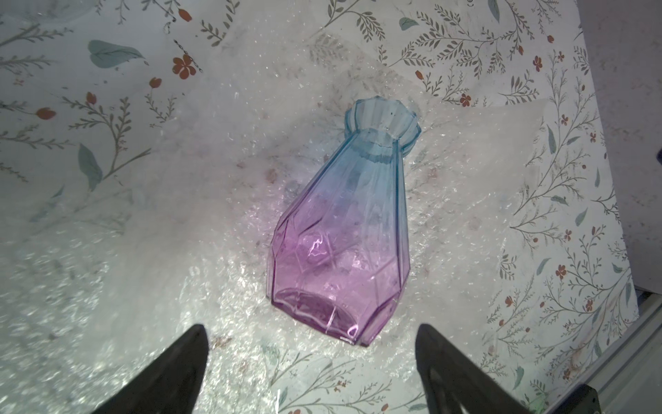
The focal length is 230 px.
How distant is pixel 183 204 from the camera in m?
0.174

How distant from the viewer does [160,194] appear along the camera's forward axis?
17.0 centimetres

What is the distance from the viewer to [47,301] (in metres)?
0.153

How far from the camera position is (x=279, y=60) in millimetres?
191

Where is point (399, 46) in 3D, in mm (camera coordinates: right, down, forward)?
(81, -142, 221)

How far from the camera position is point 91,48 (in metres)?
0.158

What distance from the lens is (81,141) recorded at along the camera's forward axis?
0.157 m

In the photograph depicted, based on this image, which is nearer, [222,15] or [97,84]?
[97,84]

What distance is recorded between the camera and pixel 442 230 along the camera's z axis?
236 millimetres

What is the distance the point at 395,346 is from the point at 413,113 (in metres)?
0.211

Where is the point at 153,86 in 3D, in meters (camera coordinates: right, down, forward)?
(-0.117, -0.081, 0.168)

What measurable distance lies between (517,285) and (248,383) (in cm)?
30.4

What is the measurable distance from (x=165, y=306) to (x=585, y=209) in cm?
48.1

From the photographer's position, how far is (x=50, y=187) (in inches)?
6.01

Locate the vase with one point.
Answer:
(340, 230)

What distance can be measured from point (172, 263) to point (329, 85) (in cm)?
18.5

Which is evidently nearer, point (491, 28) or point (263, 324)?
point (263, 324)

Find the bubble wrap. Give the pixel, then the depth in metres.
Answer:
[200, 187], 0.177 metres

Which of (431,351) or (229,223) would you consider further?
(229,223)
